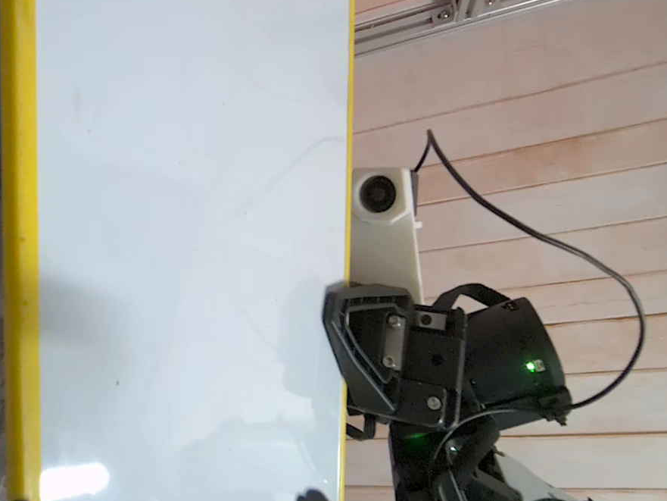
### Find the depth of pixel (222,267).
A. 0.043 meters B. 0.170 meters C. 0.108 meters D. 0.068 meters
B.

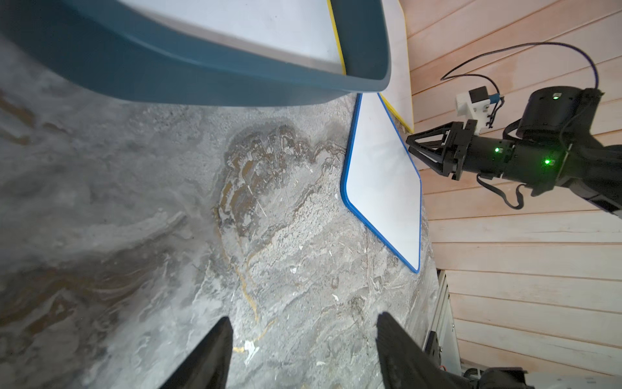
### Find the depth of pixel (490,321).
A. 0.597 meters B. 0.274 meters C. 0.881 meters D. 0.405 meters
A.

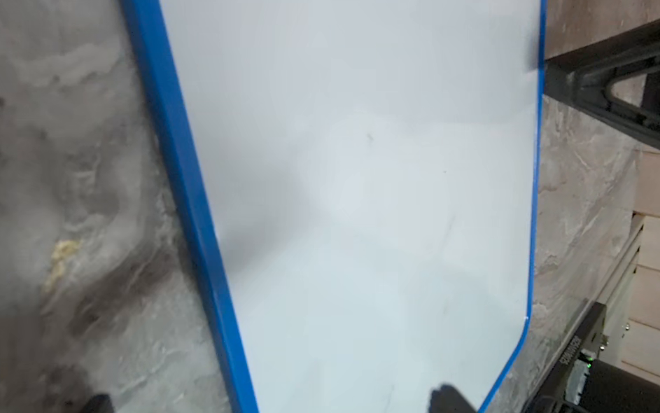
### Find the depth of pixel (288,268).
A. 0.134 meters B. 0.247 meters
A.

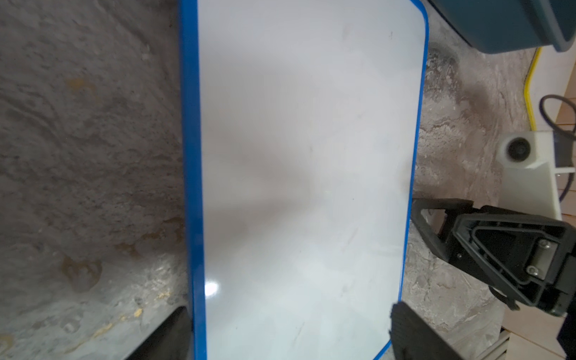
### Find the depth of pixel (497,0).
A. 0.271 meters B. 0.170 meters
B.

